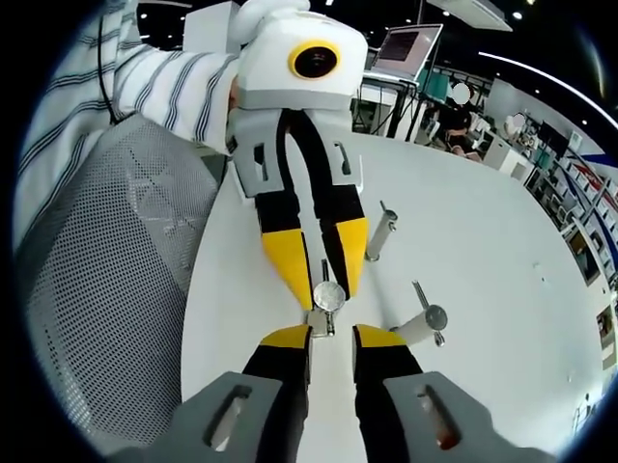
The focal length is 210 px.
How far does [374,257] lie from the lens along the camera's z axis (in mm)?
209

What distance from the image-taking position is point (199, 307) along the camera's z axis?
6.10 inches

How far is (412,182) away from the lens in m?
0.343

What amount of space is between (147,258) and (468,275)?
0.372 meters

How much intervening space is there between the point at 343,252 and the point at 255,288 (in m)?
0.104

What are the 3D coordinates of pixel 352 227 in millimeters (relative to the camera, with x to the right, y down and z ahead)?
(18, -5, 117)

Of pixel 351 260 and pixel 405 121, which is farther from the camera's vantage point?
pixel 405 121

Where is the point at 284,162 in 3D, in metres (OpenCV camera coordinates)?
(-0.022, -0.043, 0.114)

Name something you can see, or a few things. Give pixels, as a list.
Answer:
- thin cotter pin [330,327]

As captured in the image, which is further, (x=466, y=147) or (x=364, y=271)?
(x=466, y=147)

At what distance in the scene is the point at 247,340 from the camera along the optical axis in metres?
0.145

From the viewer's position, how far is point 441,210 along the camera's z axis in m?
0.299

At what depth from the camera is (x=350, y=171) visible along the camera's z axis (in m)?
0.124

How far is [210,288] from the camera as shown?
0.169 m

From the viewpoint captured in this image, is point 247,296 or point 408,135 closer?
point 247,296

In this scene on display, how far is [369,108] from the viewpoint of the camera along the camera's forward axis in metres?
2.068

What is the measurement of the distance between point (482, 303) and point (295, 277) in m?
0.238

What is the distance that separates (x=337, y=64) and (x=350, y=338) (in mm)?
194
